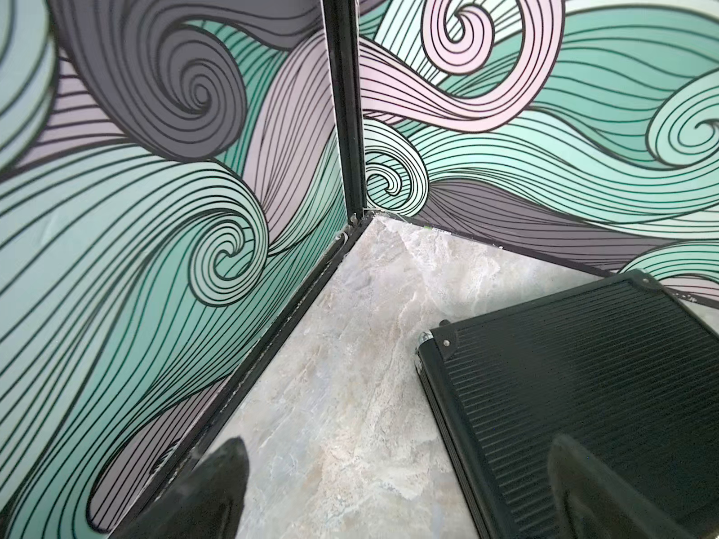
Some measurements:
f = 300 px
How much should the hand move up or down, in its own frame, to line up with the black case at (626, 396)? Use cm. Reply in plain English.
The gripper should go 12.0cm down.
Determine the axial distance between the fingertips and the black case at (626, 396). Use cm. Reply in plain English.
Roughly 12.8cm.
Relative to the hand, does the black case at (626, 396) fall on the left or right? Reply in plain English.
The black case at (626, 396)? right.
